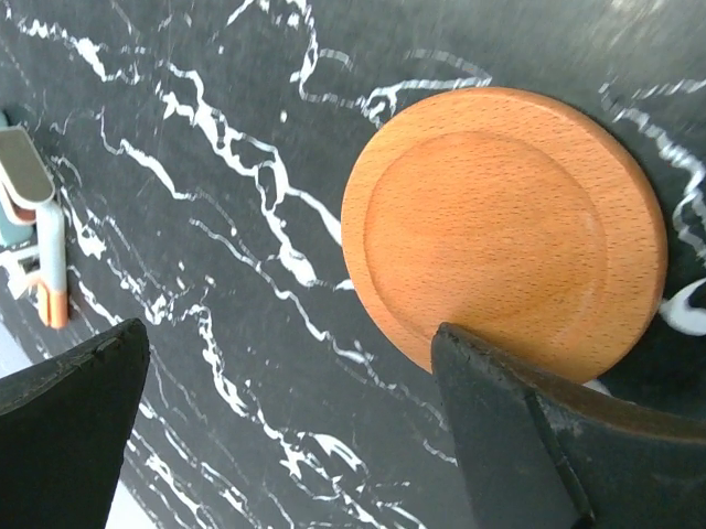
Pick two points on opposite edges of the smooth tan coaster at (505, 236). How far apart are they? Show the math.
Physical span ~ 8.4 cm
Opposite edges: (342, 219), (665, 245)
Span in the image = sqrt((665 - 342)**2 + (245 - 219)**2) = 324 px
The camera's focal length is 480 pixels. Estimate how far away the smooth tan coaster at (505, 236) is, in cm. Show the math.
Distance = focal length * physical span / span in the image = 480 * 8.4 / 324 = 12.4 cm
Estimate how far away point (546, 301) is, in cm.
12.1
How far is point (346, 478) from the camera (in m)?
0.219
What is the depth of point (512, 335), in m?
0.129
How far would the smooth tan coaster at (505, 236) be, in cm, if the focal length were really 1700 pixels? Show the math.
Distance = focal length * physical span / span in the image = 1700 * 8.4 / 324 = 44.1 cm
